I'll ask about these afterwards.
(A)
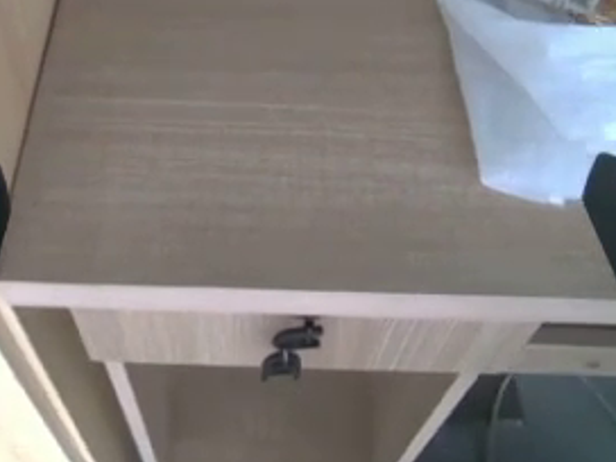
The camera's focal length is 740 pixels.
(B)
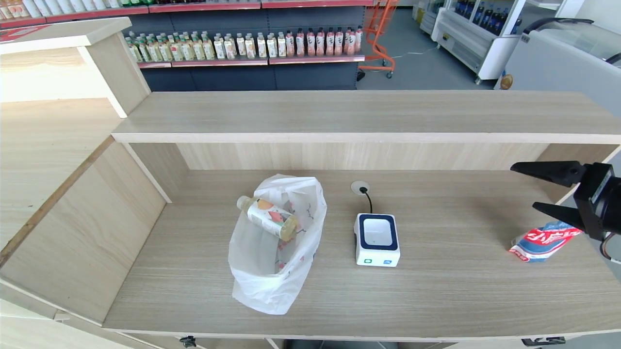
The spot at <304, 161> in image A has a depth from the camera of 437 millimetres.
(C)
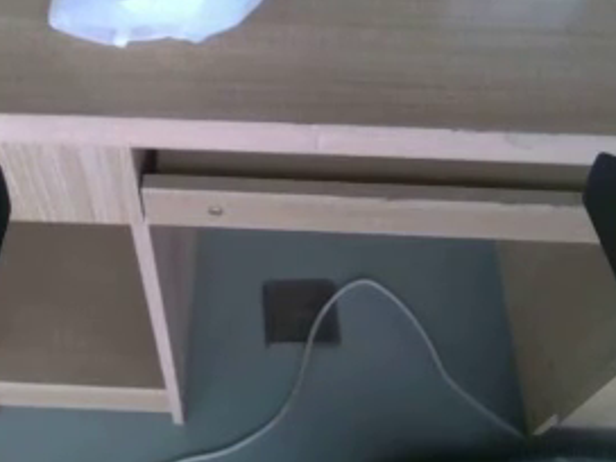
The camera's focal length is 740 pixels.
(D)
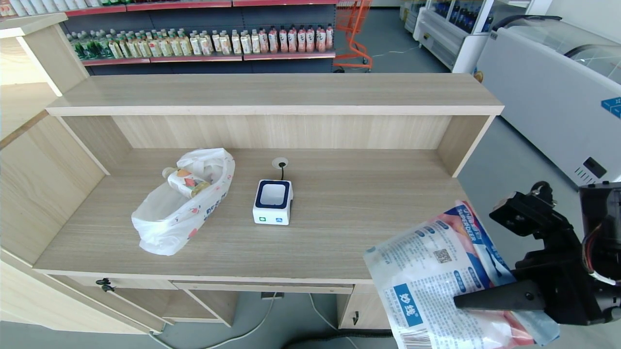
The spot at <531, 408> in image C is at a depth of 1063 millimetres.
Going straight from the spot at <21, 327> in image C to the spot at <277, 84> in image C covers 652 millimetres.
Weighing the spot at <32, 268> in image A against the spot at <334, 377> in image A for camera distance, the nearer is the spot at <32, 268> in image A.
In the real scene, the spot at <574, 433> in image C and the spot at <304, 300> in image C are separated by 410 millimetres, point to point.
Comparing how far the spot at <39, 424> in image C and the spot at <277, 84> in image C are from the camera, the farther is the spot at <39, 424> in image C.
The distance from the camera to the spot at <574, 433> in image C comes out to 1089 millimetres.
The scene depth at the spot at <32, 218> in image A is 398 millimetres.
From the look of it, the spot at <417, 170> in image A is 442 millimetres from the camera.
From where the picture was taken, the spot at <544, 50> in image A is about 378 millimetres away.
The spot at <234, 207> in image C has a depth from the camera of 551 millimetres.
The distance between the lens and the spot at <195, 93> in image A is 458 millimetres.
